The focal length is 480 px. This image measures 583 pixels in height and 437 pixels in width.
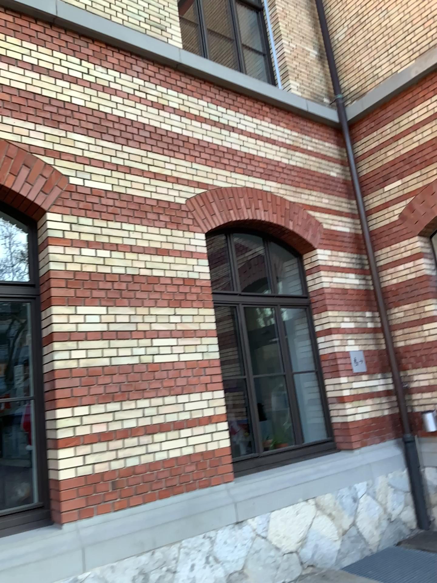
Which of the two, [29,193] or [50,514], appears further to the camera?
[29,193]

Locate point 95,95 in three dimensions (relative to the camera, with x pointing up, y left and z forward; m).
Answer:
(1.74, 1.12, 4.43)

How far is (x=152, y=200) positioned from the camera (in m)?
4.53

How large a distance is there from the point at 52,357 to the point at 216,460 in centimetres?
168

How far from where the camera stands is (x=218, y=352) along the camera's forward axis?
15.1ft

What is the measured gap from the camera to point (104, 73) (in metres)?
4.56

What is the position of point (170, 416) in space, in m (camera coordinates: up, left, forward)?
(-1.11, 0.39, 4.07)

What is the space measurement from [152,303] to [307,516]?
2.48 metres

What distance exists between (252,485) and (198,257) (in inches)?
84.4

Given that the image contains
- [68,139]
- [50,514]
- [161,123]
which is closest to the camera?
[50,514]

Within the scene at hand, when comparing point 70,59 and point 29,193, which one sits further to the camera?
point 70,59

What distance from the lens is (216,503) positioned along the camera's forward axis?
402cm

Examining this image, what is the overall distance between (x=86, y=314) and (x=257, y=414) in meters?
2.10

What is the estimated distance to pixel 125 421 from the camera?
383 cm

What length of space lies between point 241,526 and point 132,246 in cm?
258

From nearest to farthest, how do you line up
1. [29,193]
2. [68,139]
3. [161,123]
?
[29,193], [68,139], [161,123]

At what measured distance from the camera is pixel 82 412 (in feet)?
12.0

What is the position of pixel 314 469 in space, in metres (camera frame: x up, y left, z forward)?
(-1.78, -0.93, 4.67)

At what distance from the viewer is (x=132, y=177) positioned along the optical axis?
4449 mm

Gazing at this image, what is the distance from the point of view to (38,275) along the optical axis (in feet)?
12.4

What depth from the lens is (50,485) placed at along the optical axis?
3.49 meters

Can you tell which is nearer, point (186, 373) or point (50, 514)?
point (50, 514)

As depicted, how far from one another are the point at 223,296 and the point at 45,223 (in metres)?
1.81
